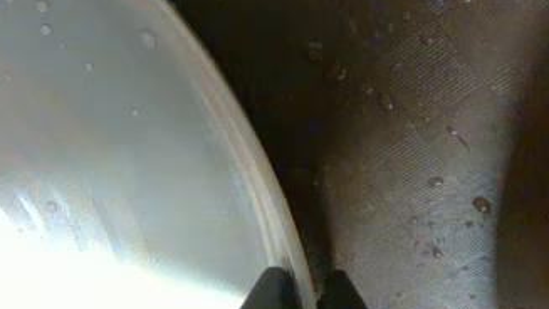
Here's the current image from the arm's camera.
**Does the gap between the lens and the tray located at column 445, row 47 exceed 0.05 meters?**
Yes

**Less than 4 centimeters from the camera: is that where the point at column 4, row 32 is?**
No

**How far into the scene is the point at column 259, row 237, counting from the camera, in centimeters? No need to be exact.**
Roughly 10 centimeters

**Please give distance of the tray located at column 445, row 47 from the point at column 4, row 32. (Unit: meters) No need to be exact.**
Roughly 0.07 meters

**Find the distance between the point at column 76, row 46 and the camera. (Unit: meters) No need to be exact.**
Roughly 0.09 meters

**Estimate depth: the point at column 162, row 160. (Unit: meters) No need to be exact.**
Roughly 0.10 meters

